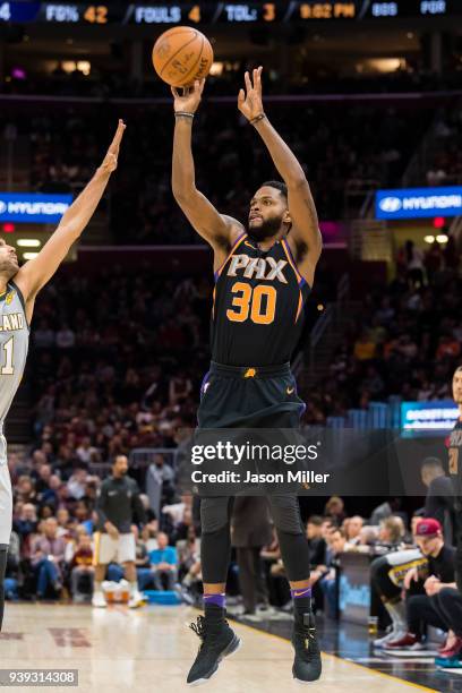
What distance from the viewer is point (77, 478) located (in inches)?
849

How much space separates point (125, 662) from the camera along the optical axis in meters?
10.8

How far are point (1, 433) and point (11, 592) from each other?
12.3m

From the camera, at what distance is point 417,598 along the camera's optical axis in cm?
1219

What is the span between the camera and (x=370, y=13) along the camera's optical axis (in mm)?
32656

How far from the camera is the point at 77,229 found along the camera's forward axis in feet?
24.0

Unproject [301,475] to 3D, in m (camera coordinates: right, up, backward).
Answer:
(0.39, -0.71, -6.91)

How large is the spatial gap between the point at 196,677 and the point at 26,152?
28881mm

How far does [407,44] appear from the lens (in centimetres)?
3847

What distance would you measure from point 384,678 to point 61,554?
986 cm

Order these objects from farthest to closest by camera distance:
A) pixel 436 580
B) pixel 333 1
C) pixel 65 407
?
1. pixel 333 1
2. pixel 65 407
3. pixel 436 580

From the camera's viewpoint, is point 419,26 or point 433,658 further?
point 419,26

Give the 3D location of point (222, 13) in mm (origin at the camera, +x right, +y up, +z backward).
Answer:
(-225, 8854, -33156)

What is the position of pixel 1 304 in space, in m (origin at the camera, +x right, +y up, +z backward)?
(-1.29, 0.24, -7.04)

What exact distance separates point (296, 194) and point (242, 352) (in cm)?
92

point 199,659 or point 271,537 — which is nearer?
point 199,659

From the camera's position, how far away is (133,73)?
3659cm

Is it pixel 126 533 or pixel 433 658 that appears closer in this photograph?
pixel 433 658

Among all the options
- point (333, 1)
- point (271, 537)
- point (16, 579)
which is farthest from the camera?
point (333, 1)

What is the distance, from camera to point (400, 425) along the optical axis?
66.9 feet

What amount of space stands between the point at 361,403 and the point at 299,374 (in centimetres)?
432

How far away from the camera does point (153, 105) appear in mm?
33969

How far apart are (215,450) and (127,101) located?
92.5ft
